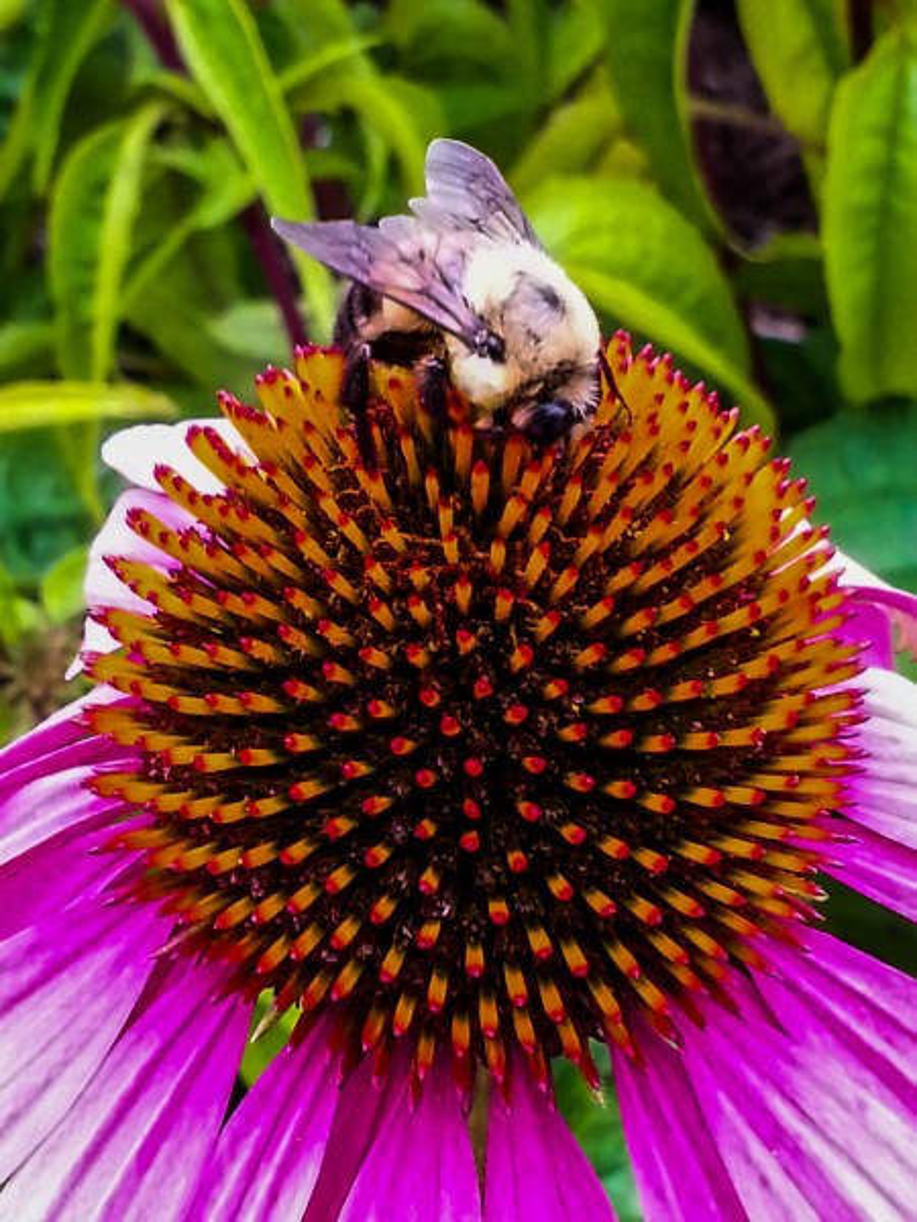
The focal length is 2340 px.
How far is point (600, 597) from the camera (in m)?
0.12
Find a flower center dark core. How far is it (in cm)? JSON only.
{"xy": [481, 715], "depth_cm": 11.6}
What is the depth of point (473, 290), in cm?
11.7
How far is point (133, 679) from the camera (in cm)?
12.0
